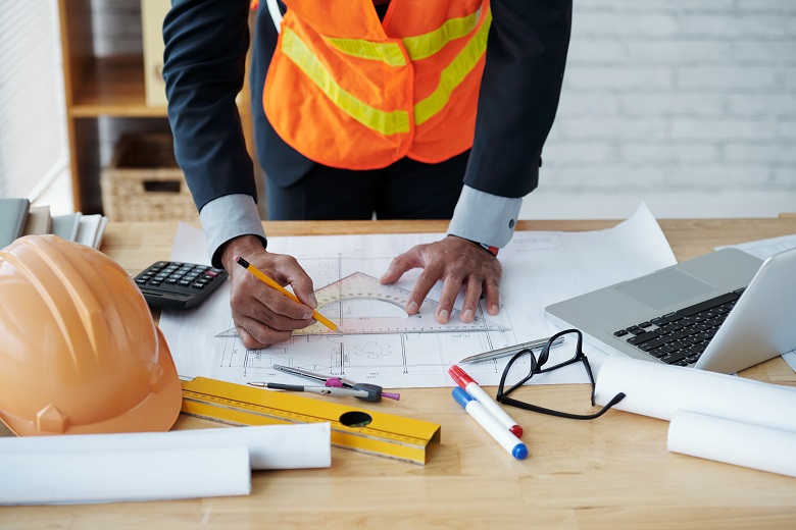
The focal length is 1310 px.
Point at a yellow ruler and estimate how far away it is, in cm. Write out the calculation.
Location: (310, 412)
Endpoints: (184, 391), (437, 444)
Span in the image = √((437 - 184)² + (444 - 391)²) = 258 px
Physical span ≈ 24.2 cm
Distance from the camera = focal length · physical span / span in the image = 1310 · 24.2 / 258 = 122.9 cm
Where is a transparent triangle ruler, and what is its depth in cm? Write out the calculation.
Location: (385, 319)
Endpoints: (215, 335), (507, 329)
Span in the image = √((507 - 215)² + (335 - 329)²) = 292 px
Physical span ≈ 32.1 cm
Distance from the camera = focal length · physical span / span in the image = 1310 · 32.1 / 292 = 144.0 cm
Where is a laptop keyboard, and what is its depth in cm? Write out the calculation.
Location: (681, 330)
Endpoints: (638, 348), (743, 290)
Span in the image = √((743 - 638)² + (348 - 290)²) = 120 px
Physical span ≈ 12.6 cm
Distance from the camera = focal length · physical span / span in the image = 1310 · 12.6 / 120 = 137.6 cm
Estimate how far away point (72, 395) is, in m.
1.177
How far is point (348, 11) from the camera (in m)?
1.500
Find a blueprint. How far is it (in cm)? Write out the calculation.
Location: (409, 343)
Endpoints: (168, 343), (670, 262)
Span in the image = √((670 - 168)² + (343 - 262)²) = 508 px
Physical span ≈ 55.7 cm
Distance from the camera = focal length · physical span / span in the image = 1310 · 55.7 / 508 = 143.6 cm
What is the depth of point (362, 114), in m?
1.657
